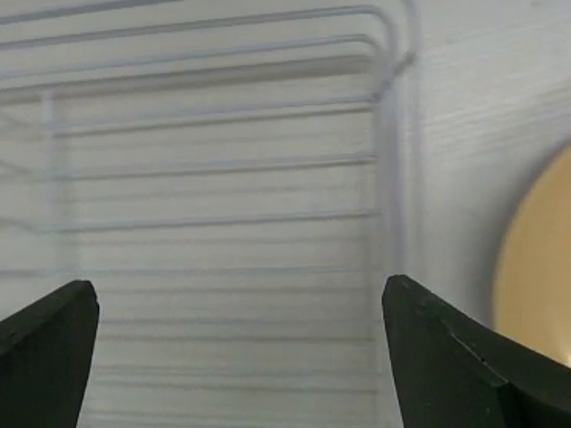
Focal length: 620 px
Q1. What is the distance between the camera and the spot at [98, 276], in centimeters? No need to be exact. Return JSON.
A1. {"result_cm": 38}

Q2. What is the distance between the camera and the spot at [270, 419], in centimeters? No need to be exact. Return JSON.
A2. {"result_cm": 37}

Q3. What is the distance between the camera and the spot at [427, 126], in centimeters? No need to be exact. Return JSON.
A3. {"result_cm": 34}

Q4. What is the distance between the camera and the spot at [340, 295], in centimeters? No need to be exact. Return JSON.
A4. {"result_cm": 36}

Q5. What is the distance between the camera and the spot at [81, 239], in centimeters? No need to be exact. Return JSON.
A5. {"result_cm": 38}

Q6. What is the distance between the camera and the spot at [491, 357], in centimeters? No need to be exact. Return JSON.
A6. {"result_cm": 9}

